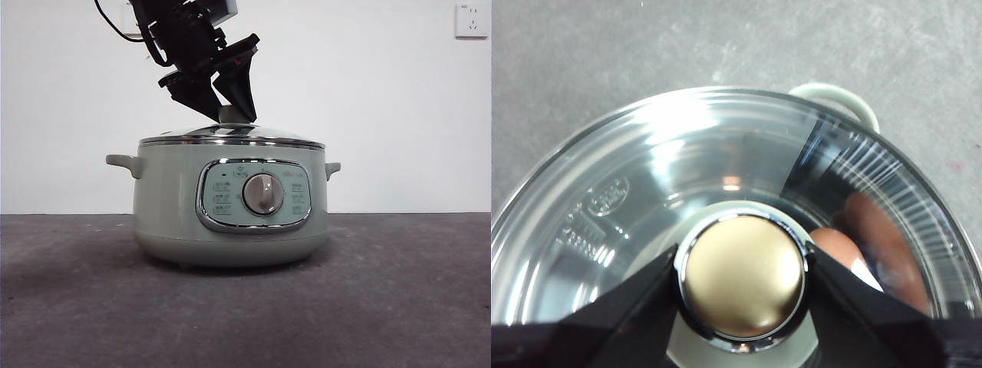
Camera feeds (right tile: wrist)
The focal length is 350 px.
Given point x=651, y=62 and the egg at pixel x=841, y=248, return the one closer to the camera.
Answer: the egg at pixel x=841, y=248
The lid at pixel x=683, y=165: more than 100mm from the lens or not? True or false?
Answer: true
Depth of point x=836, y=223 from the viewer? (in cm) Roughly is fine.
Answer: 23cm
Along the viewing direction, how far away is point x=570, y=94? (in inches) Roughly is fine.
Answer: 14in
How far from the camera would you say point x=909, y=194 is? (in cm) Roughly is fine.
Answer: 20cm
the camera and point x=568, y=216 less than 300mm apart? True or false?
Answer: true
